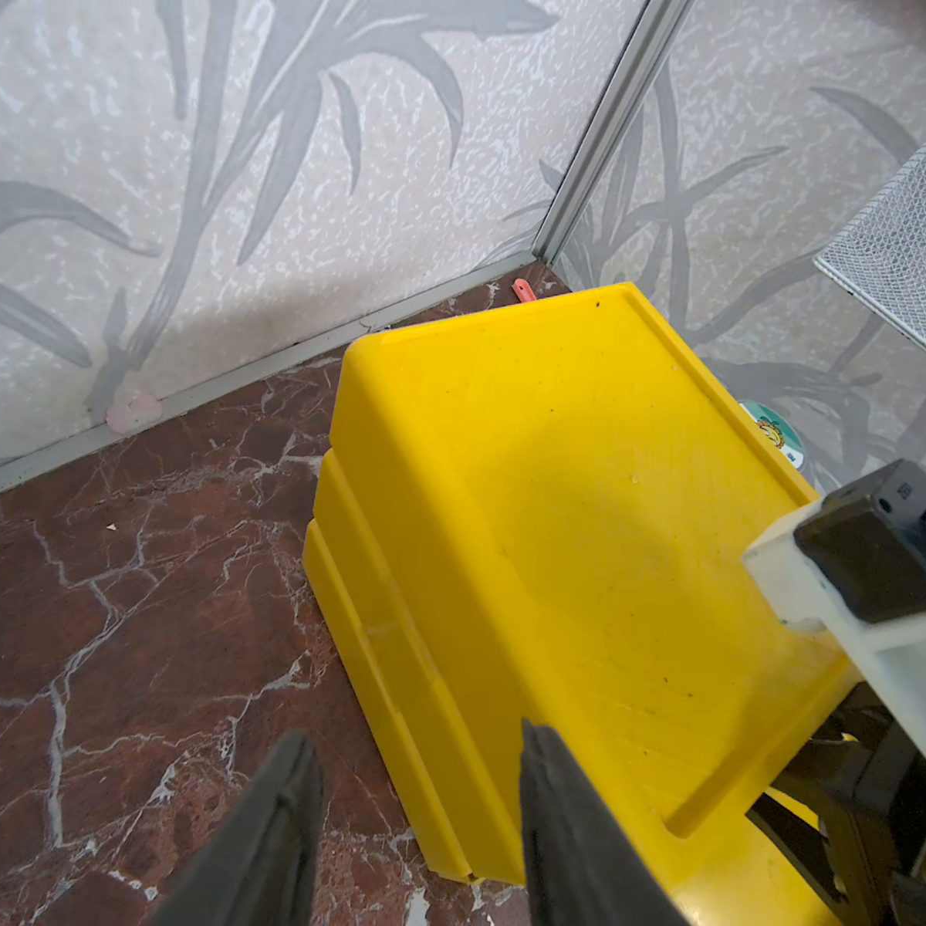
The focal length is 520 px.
* **the yellow case at 552,484 sideways correction:** 5.4 centimeters to the right
* **the yellow case at 552,484 along-axis offset from the fingertips:** 12.0 centimeters
